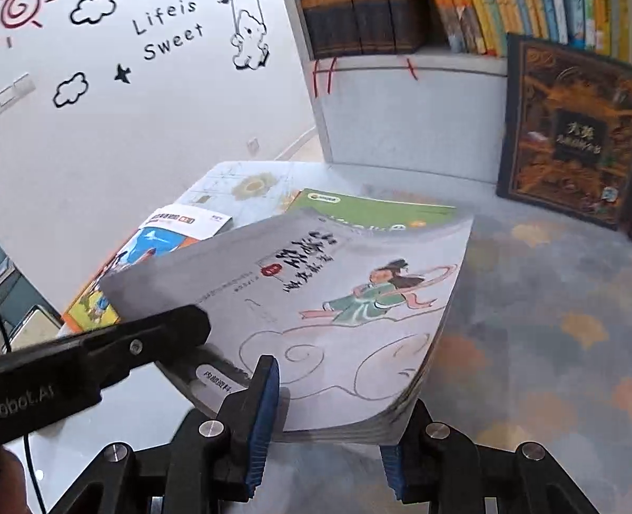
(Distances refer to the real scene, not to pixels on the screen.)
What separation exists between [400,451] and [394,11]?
0.474 m

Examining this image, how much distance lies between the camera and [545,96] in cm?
28.2

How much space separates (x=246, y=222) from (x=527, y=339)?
0.401m

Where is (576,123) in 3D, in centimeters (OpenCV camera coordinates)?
(31.3, -17.2, 27.5)

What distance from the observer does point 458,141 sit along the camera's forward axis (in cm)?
41.8

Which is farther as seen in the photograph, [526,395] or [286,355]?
[526,395]

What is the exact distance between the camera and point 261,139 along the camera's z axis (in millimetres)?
2057

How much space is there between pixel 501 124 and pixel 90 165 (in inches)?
56.60

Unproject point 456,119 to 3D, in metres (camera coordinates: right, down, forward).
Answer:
(0.193, -0.195, 0.396)

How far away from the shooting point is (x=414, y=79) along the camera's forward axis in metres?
0.384

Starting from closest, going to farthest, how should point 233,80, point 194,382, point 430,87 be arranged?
point 194,382, point 430,87, point 233,80

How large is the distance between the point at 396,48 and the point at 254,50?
1776mm

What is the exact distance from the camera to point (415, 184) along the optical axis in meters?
0.460

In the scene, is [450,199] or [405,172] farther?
[405,172]

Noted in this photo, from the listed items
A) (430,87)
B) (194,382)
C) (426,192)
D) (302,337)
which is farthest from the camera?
(426,192)

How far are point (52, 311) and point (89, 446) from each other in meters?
1.226

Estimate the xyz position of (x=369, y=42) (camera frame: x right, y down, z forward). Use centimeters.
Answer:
(7.4, -30.8, 38.7)

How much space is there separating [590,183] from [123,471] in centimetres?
49.8

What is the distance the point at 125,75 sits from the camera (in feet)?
3.631

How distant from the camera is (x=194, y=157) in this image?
63.57 inches

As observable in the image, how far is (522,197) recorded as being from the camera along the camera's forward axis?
380 millimetres

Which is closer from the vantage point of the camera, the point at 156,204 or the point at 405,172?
the point at 405,172

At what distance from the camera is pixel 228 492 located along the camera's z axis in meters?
0.060
